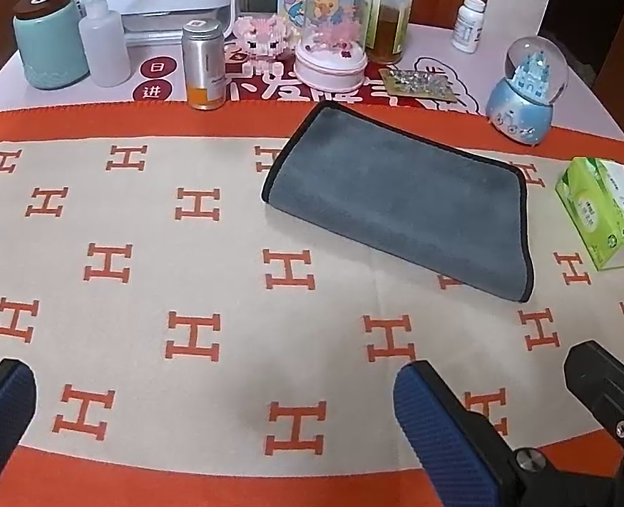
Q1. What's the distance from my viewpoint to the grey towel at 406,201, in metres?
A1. roughly 0.469 m

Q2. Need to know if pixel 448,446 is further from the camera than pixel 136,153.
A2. no

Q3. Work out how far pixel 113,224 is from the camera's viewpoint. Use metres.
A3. roughly 0.418 m

